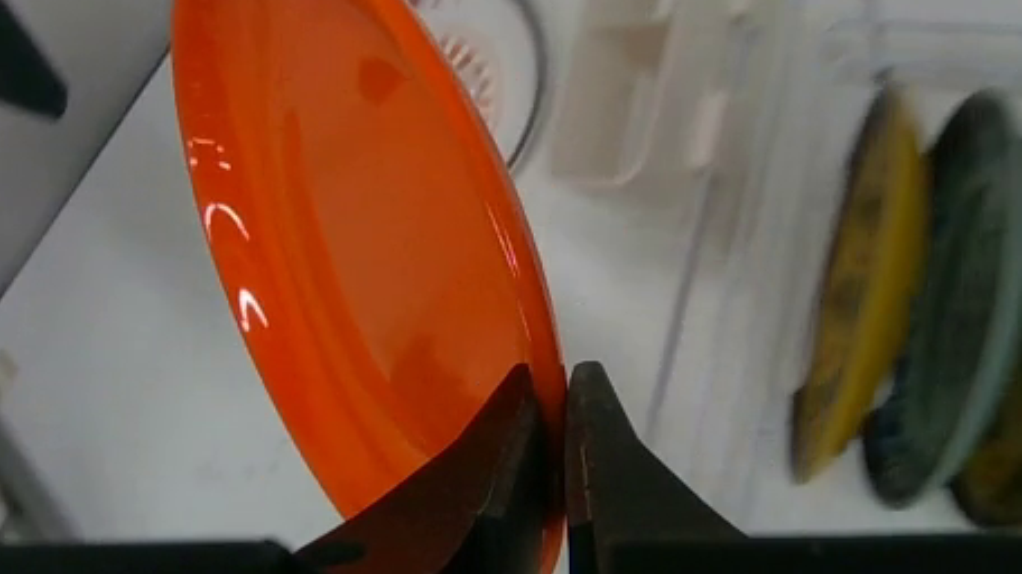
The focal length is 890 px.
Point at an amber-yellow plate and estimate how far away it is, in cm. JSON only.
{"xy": [857, 283], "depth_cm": 28.9}
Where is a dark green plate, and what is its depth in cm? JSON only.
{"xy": [955, 306], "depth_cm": 25.9}
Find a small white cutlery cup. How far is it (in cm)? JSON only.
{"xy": [657, 25], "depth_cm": 31.9}
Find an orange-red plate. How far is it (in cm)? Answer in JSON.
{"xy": [355, 241], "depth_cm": 19.7}
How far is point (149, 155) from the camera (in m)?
0.609
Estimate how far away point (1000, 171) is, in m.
0.263
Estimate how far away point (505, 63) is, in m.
0.503
